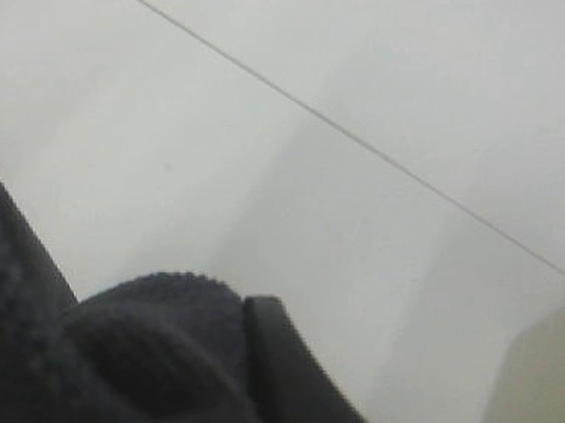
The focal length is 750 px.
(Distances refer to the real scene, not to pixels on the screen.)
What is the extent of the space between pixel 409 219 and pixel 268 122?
148 mm

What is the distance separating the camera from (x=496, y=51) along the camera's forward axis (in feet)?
2.510

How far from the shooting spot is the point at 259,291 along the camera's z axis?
604 mm

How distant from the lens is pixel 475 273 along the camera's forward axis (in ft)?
2.174

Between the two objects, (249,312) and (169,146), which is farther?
(169,146)

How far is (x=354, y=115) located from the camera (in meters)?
0.691

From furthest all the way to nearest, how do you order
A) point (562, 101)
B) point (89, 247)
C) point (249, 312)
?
1. point (562, 101)
2. point (89, 247)
3. point (249, 312)

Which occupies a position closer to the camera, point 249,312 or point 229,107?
point 249,312

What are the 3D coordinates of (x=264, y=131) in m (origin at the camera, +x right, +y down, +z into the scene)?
(-0.016, -0.070, 0.661)

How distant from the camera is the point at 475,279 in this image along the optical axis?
66.0 cm

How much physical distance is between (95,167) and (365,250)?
0.770 feet

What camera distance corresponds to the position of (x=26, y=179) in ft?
1.925

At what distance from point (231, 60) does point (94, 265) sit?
0.755 feet

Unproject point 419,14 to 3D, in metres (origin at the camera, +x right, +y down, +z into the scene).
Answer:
(0.138, -0.199, 0.759)

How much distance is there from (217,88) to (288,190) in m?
0.114

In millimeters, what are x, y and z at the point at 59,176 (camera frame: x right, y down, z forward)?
(-179, -28, 595)

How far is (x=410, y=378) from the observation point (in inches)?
24.04

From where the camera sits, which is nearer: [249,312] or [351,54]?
[249,312]

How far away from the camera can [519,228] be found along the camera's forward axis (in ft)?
2.268

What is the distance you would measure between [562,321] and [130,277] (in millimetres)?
341

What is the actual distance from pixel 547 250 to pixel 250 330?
2.073 feet

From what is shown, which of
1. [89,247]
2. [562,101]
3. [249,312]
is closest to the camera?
[249,312]

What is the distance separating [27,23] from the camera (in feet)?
2.100
